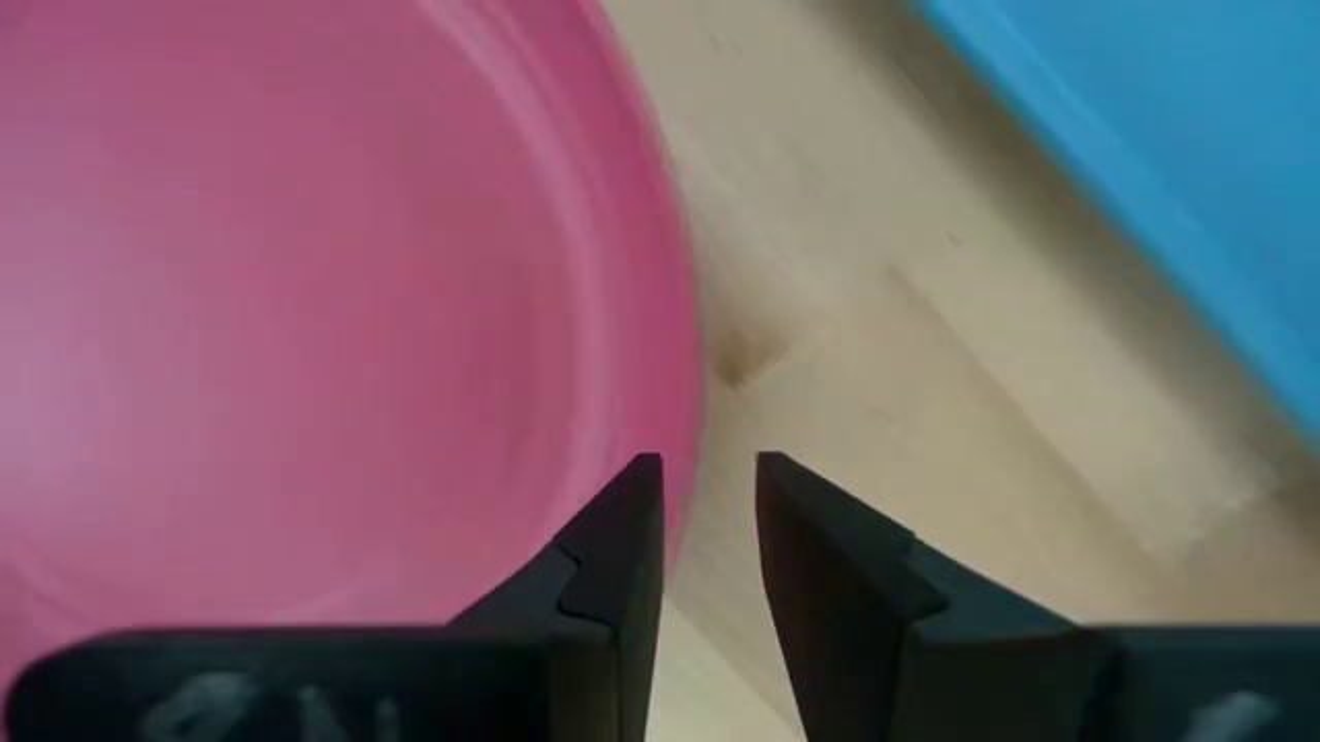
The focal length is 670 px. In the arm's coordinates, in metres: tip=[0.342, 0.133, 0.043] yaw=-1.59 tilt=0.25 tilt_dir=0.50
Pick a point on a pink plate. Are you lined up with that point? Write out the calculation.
Pink plate: pixel (351, 347)
Spot straight below the gripper: (730, 427)
Gap right in the image ≈ -0.087 m
Gap up in the image ≈ 0.016 m
Image right, in the arm's axes = (cos(yaw), sin(yaw)) = (cos(-1.59), sin(-1.59)) = (-0.019, -1.000)
Image up, in the arm's axes = (-sin(yaw), cos(yaw)) = (1.000, -0.019)
Move = gap right · image right + gap up · image up = -0.087 · (-0.019, -1.000) + 0.016 · (1.000, -0.019) = (0.018, 0.087) m
Target = tip + move = (0.342, 0.133) + (0.018, 0.087) = (0.360, 0.220) m
Length of the move = √(0.018² + 0.087²) = 0.089 m
Lined up (within 0.02 m)? 0.089 ≥ 0.02, so no
